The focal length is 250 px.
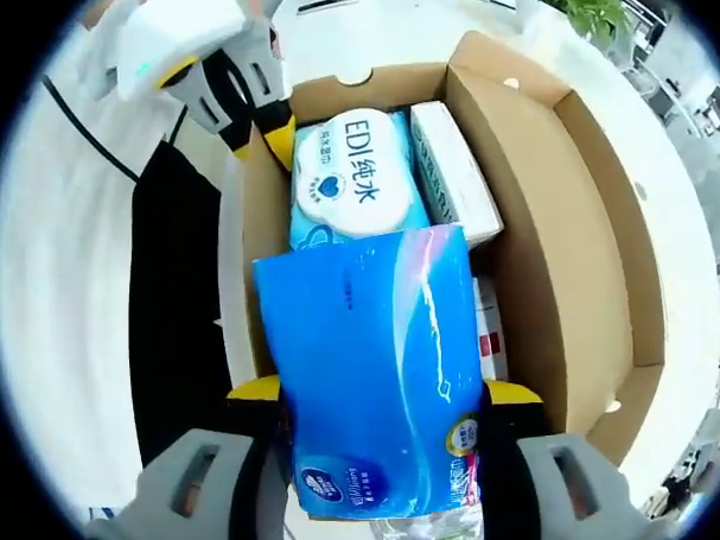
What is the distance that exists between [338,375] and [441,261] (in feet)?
0.18

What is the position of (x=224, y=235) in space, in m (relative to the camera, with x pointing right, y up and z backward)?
(-0.141, 0.036, -0.232)

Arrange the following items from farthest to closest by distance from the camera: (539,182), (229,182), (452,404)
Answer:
(229,182) > (539,182) > (452,404)

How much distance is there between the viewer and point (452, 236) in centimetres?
8.7

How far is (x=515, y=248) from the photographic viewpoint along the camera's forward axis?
129mm

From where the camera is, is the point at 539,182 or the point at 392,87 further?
the point at 392,87

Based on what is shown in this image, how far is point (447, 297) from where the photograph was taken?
8.4 cm

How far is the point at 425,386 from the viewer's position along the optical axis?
3.17 inches

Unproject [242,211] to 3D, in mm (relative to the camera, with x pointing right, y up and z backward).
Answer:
(-67, 33, -128)

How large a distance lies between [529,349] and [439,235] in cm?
10.4

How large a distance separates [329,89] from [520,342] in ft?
0.76

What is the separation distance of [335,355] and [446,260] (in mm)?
53

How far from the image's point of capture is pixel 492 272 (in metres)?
0.16

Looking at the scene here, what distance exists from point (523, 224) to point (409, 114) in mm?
142

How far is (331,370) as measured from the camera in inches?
3.37

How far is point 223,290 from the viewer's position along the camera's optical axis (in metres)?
0.22

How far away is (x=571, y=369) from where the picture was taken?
9.0 cm

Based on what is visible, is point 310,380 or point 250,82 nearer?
point 310,380

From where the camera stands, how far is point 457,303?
0.08 meters

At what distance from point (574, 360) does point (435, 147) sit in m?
0.16

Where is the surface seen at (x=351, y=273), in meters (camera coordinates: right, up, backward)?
(-0.003, -0.001, -0.088)

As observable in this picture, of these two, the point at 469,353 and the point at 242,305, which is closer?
the point at 469,353

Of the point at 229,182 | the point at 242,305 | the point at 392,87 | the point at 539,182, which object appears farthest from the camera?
the point at 229,182
